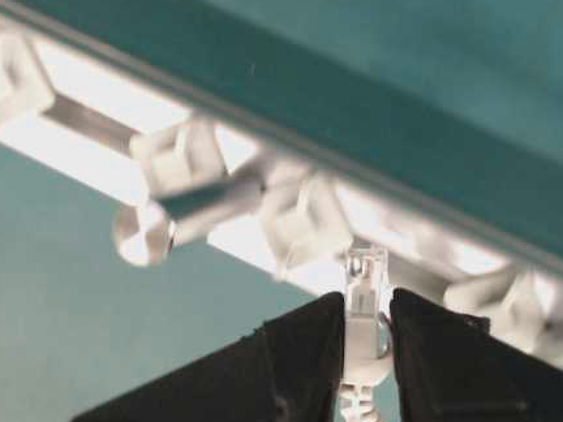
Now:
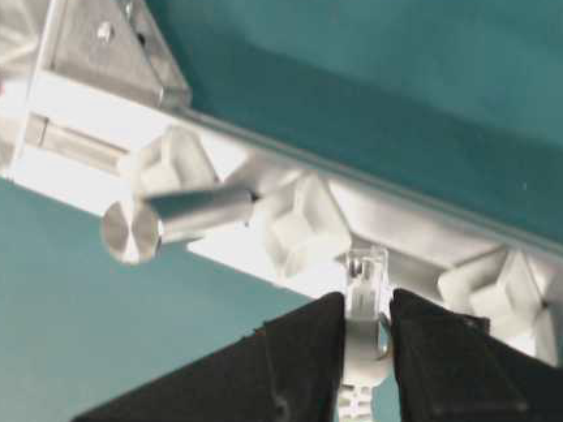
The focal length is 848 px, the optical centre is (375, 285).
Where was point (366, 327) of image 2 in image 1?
moved
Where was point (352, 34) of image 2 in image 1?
out of view
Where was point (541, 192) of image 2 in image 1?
[269, 71]
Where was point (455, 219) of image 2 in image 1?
[151, 82]
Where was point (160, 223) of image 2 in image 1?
moved
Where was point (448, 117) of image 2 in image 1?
out of view
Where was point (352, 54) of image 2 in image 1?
out of view
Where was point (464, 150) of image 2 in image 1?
[200, 24]
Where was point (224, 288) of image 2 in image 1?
out of view
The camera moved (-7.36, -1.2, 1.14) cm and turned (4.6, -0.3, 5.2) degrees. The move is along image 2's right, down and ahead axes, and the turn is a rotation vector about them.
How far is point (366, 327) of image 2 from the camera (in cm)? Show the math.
Same point in image 1: it moved, so can't triangulate
Depth ≈ 15.8 cm
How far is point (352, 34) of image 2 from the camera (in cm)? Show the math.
Same point in image 1: out of view, so can't triangulate
Depth ≈ 22.1 cm
